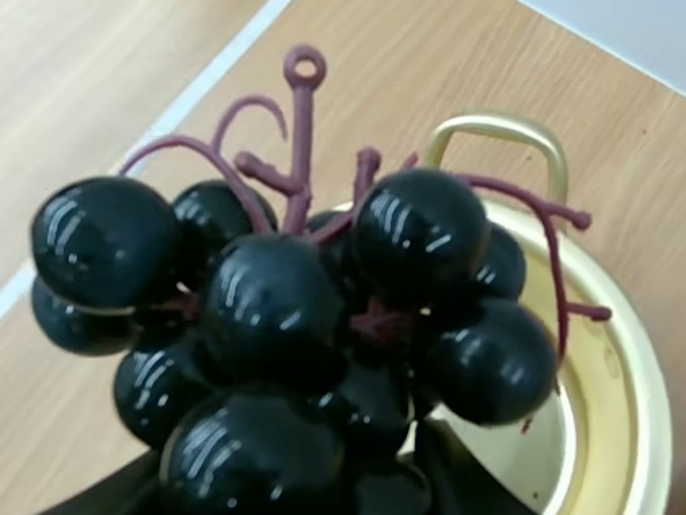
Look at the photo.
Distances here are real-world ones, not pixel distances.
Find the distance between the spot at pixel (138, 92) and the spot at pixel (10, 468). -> 20.7 centimetres
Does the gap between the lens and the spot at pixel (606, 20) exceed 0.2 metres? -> yes
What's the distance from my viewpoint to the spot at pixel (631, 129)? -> 29.8 centimetres
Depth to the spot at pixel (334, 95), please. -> 34.0 centimetres
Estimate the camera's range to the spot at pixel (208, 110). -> 35.3 centimetres
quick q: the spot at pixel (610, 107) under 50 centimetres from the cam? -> yes
